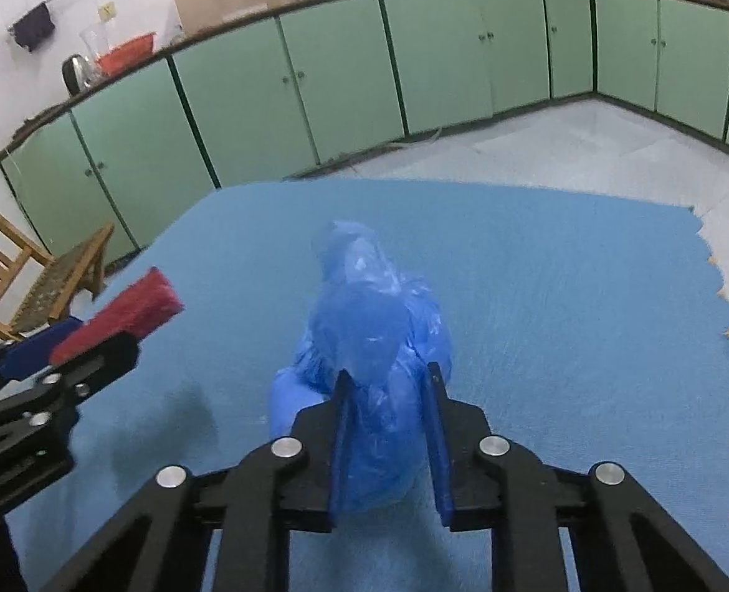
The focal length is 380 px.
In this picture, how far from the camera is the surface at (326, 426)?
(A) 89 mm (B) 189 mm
(A) 89 mm

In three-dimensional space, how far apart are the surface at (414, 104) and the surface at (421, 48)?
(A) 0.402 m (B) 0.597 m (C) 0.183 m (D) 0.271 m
(D) 0.271 m

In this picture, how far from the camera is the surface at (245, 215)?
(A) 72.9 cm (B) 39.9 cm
(B) 39.9 cm

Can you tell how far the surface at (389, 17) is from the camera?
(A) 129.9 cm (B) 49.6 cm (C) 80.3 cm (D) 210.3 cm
(A) 129.9 cm

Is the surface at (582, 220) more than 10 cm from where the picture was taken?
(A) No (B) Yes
(B) Yes

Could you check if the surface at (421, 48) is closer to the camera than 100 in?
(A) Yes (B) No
(A) Yes

